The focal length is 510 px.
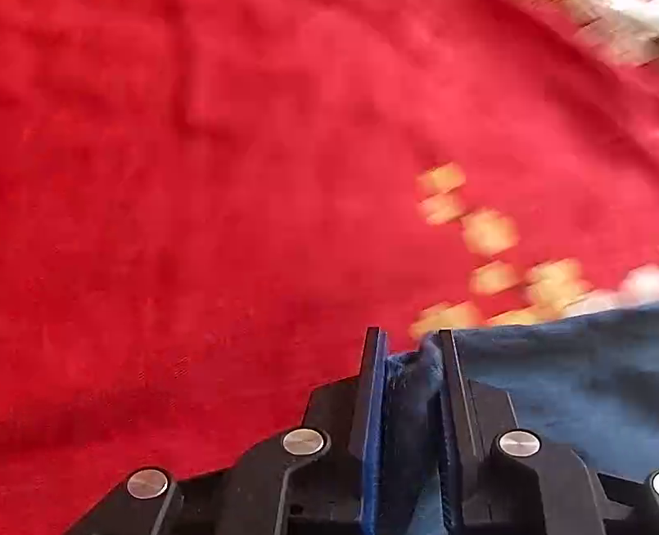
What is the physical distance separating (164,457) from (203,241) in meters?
0.067

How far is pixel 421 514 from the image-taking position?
0.376 feet

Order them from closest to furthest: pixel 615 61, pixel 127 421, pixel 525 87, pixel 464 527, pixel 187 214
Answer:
pixel 464 527, pixel 127 421, pixel 187 214, pixel 525 87, pixel 615 61

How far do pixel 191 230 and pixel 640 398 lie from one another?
0.178 metres

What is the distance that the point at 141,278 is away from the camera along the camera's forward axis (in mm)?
140

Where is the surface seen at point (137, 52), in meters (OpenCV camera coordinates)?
(-0.081, -0.084, 0.182)

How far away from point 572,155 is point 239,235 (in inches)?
8.38

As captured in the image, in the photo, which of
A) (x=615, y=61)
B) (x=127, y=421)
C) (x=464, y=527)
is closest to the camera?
(x=464, y=527)

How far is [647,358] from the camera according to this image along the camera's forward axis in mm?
177

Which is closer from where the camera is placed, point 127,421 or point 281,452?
point 281,452

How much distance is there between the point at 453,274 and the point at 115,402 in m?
0.127

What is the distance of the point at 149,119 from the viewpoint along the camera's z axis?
169 mm

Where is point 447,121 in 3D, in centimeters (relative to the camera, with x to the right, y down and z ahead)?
(5.8, -7.3, 24.0)

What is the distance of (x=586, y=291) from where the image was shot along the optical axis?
0.200 metres

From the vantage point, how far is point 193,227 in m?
0.156

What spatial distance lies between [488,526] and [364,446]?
0.025m

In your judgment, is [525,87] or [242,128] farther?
[525,87]

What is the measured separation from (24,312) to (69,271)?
0.061 ft

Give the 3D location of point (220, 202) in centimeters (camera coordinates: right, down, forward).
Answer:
(-3.6, -2.1, 16.4)

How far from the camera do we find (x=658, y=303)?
0.634 feet

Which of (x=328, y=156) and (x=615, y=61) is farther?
(x=615, y=61)

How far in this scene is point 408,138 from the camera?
0.219m

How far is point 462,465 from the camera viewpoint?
0.256ft
